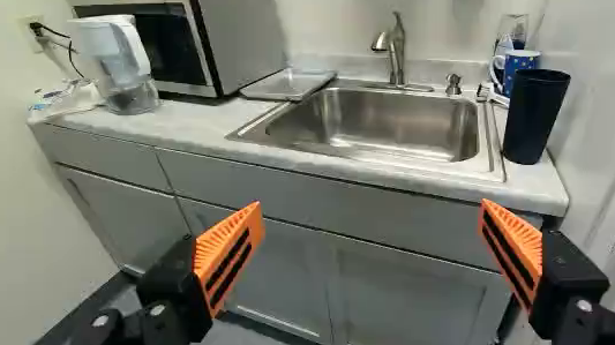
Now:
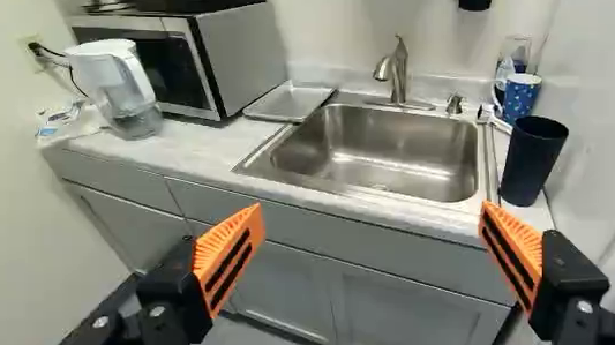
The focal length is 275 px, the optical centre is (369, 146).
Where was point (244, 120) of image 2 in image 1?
[241, 100]
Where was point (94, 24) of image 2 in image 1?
[95, 2]
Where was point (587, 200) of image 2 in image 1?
[595, 137]
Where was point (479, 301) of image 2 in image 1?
[482, 272]
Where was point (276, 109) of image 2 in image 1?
[274, 89]
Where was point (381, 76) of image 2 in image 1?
[378, 47]
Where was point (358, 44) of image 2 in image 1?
[356, 30]
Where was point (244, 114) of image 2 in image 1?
[241, 94]
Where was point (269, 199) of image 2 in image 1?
[262, 164]
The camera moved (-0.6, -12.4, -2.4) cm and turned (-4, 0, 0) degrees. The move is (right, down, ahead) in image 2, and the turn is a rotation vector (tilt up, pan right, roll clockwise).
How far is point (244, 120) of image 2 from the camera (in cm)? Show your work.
In image 1: (241, 100)
Lens distortion: small
With the camera's turn undone = (241, 100) rotated by (4, 0, 0) degrees = (239, 80)
Disparity in y = 80 - 120 = -40 px
Pixels from centre = 80 - 146 = -66 px
Depth = (focal length × move down - pixels from centre × move ahead) / disparity = (275 × (-12.4) - (-66) × (-2.4)) / (-40) = (-3410 - 158.4) / (-40) = -3568.4 / (-40) = 89.2 cm
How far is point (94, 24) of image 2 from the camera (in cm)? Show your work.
In image 1: (95, 2)
Lens distortion: too large to triangulate
Depth ≈ 77.4 cm
